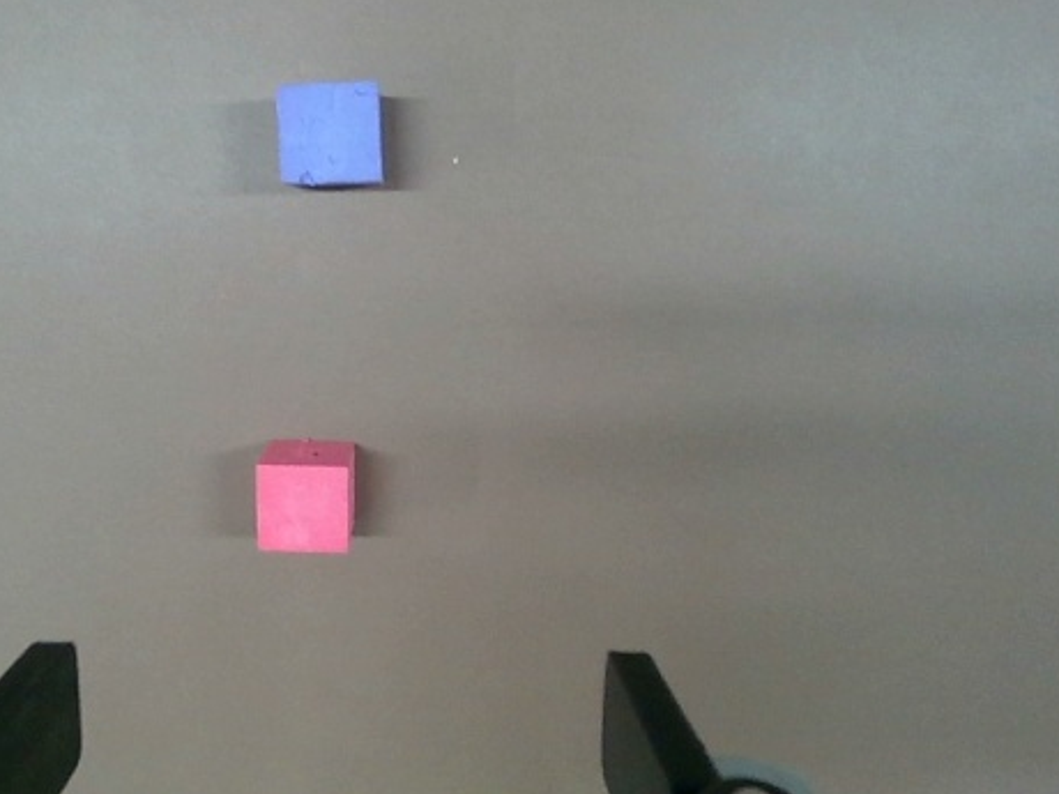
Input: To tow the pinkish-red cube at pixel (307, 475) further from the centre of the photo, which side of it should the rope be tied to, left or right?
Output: left
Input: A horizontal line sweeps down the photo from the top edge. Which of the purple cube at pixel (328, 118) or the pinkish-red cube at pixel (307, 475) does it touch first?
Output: the purple cube
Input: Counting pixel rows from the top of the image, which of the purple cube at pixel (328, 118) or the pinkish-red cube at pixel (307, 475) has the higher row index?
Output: the pinkish-red cube
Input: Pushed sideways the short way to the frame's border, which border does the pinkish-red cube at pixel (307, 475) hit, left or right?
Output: left
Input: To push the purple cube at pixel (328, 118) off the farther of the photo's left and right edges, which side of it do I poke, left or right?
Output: left
